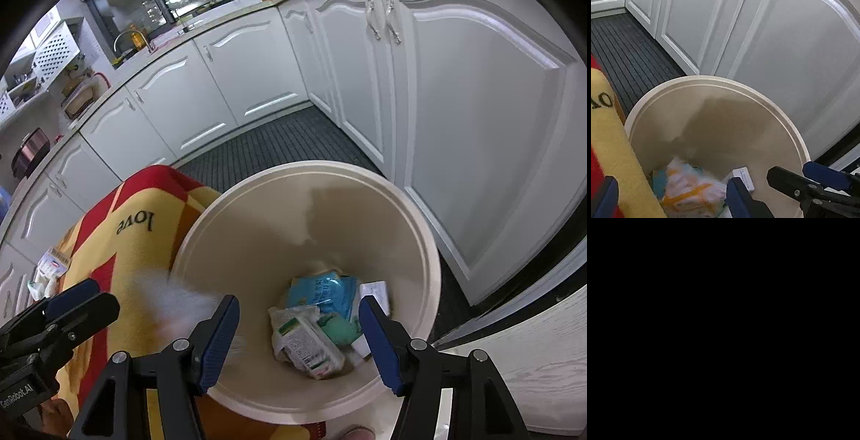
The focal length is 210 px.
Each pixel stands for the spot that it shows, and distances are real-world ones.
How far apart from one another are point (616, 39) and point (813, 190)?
3.907 feet

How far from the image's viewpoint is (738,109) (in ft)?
1.213

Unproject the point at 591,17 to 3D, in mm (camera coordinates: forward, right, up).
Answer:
(1085, -805, 618)

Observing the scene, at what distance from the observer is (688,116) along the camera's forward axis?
0.358 meters

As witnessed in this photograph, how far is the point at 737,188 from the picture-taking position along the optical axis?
0.346ft

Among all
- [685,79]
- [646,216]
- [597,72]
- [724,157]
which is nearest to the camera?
[646,216]

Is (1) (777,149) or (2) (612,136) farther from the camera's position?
(1) (777,149)

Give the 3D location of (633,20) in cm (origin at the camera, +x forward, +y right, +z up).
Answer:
(120.2, -55.3, 58.3)

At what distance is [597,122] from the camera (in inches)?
5.82

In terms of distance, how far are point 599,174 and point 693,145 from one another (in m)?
0.307

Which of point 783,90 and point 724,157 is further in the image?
point 783,90

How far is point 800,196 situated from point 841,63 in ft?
1.325

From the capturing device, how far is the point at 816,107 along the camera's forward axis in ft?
1.749

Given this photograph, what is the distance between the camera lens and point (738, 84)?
1.155 ft

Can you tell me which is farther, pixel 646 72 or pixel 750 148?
pixel 646 72

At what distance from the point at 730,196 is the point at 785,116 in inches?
10.03

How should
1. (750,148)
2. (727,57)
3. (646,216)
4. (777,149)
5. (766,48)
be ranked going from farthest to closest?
(727,57), (766,48), (750,148), (777,149), (646,216)

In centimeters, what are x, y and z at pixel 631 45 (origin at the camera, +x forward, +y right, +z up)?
(103.0, -48.1, 34.9)

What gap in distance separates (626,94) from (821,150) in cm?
74.5

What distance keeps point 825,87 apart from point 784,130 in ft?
0.773

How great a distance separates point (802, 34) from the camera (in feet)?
1.624

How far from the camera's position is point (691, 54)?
34.06 inches

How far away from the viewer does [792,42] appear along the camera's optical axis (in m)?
0.526
